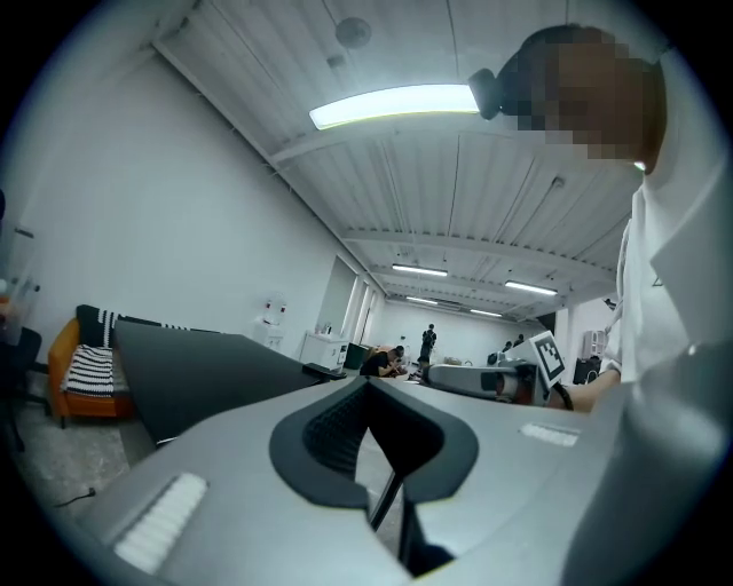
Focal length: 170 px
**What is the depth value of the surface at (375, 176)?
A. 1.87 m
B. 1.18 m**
A

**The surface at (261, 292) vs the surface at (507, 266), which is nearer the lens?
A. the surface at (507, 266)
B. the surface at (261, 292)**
B

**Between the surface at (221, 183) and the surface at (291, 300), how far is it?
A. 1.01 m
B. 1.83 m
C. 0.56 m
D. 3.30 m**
B

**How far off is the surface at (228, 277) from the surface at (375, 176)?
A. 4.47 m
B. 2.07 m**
B

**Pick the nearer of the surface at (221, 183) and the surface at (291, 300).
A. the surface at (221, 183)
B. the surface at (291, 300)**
A

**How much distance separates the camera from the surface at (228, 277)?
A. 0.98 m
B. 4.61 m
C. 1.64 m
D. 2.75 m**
C

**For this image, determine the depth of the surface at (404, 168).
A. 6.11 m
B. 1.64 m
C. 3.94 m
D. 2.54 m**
B

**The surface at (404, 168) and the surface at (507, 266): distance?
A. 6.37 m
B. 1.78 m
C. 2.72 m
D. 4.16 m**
C

